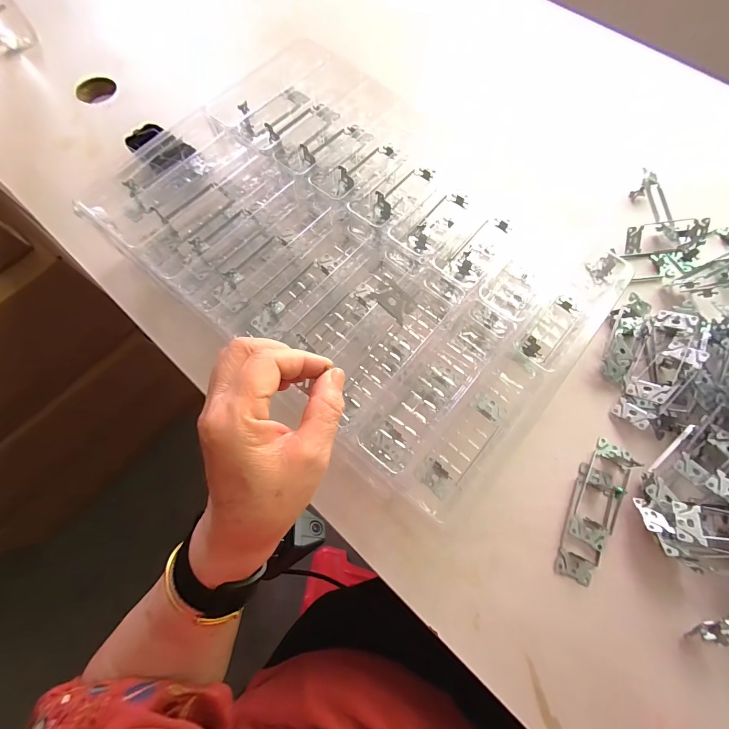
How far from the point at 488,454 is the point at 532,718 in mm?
210

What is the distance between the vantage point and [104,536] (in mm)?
1019

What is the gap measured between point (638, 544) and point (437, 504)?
0.198 metres

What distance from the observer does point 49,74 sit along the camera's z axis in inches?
20.55

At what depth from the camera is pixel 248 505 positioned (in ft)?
0.635

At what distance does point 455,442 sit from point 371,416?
8.3 centimetres

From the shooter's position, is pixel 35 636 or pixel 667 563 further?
pixel 35 636

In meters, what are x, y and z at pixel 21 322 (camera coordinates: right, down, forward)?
(-0.564, -0.069, 0.564)

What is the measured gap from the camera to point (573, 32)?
520 millimetres

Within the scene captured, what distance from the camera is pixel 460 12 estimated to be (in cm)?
53.1

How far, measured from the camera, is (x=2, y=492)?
2.714 ft

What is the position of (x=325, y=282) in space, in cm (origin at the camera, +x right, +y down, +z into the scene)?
(-3.9, -8.1, 33.8)

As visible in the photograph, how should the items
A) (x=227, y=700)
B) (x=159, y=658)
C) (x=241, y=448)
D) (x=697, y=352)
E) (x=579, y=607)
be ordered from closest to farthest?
(x=241, y=448), (x=159, y=658), (x=227, y=700), (x=579, y=607), (x=697, y=352)

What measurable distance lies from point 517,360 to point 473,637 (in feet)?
0.832

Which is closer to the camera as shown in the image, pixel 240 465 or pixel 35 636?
pixel 240 465

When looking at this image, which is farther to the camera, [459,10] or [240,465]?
[459,10]

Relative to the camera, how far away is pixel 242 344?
0.218 meters

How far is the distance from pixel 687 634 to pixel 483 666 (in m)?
0.182

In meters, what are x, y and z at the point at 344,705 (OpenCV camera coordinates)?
(-0.018, 0.318, 0.319)

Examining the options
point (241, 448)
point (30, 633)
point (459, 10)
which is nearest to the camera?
point (241, 448)

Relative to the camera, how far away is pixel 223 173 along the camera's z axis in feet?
1.248

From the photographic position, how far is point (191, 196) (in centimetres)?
36.9

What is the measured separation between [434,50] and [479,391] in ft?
1.888
